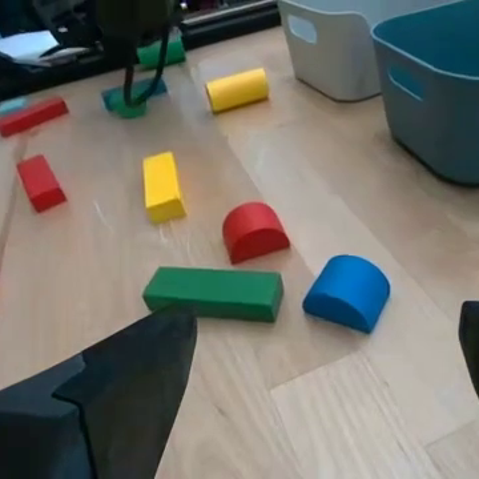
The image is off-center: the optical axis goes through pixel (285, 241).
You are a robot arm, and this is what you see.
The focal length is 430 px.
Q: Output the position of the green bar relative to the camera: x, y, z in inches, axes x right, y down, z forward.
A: (-1.5, 1.1, 8.9)
